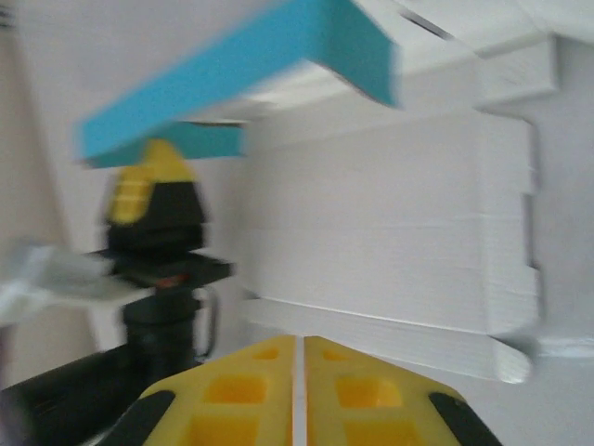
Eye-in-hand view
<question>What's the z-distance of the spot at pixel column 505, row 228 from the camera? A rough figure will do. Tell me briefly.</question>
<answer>The distance from the camera to the spot at pixel column 505, row 228 is 19 cm.</answer>
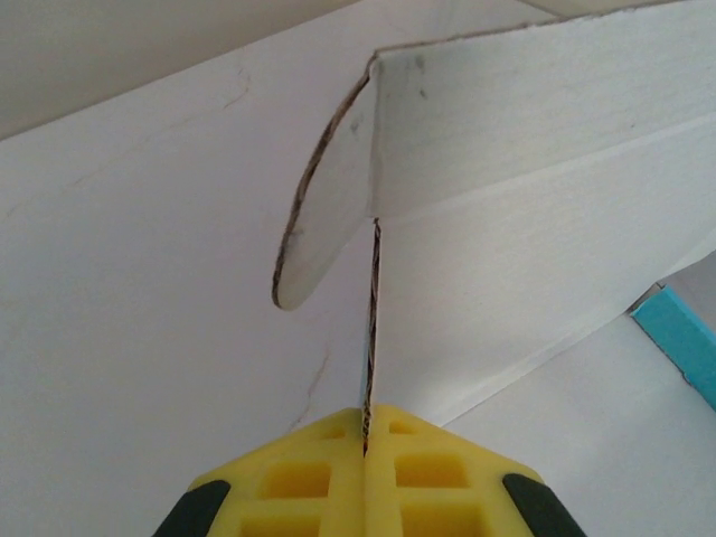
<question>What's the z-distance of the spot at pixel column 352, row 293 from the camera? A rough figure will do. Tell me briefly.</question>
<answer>The distance from the camera to the spot at pixel column 352, row 293 is 27 cm.</answer>
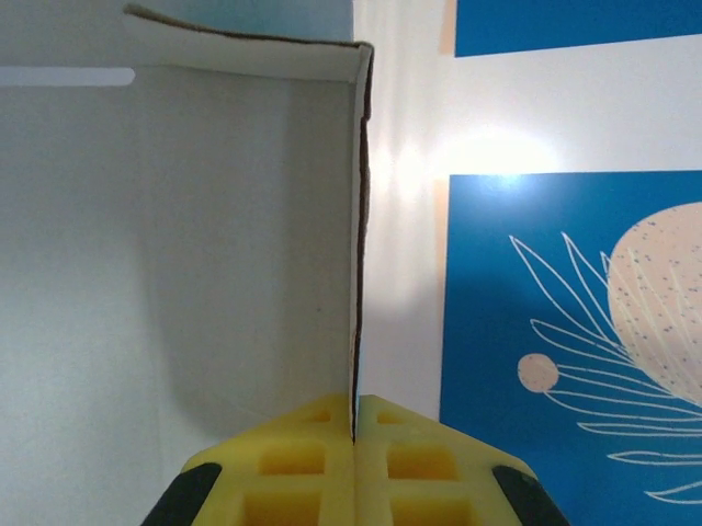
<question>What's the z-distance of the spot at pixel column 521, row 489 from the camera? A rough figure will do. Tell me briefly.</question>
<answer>The distance from the camera to the spot at pixel column 521, row 489 is 6 cm.</answer>
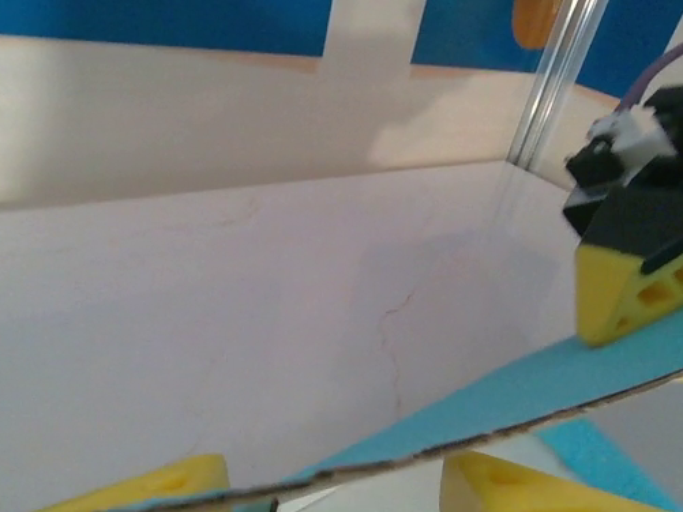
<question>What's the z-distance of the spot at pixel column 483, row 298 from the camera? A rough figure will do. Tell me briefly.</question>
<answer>The distance from the camera to the spot at pixel column 483, row 298 is 45 cm.</answer>
